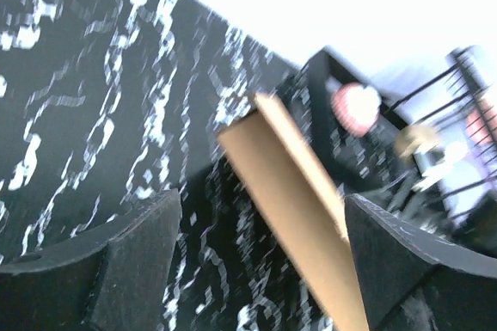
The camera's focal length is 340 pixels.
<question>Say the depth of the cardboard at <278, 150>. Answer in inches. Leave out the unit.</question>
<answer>12.4</answer>
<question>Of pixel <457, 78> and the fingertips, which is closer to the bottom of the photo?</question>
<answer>the fingertips</answer>
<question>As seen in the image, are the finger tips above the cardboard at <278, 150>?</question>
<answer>no</answer>
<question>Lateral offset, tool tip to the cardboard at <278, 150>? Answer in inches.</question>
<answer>0.4 right</answer>
